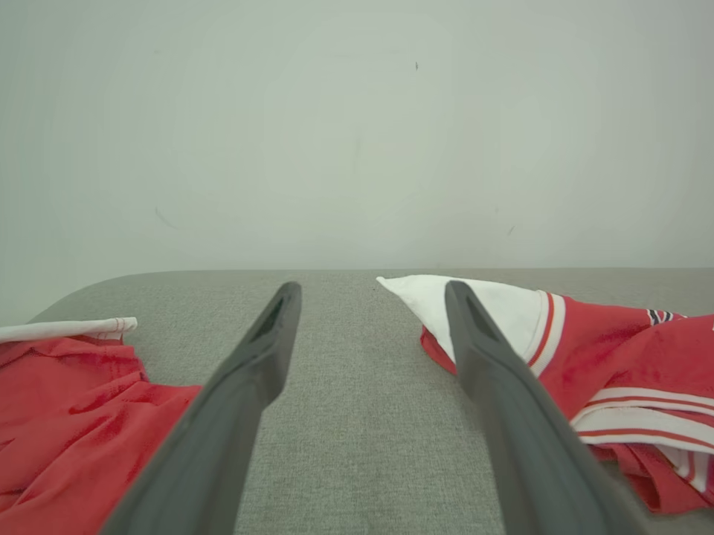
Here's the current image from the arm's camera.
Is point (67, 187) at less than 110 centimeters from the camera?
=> Yes.
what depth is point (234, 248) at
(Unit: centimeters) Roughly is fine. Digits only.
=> 60
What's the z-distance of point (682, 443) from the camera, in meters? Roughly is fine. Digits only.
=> 0.18
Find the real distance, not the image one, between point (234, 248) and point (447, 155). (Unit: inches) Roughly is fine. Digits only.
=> 15
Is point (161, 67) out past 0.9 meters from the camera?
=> No.
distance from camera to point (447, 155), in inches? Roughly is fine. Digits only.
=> 21
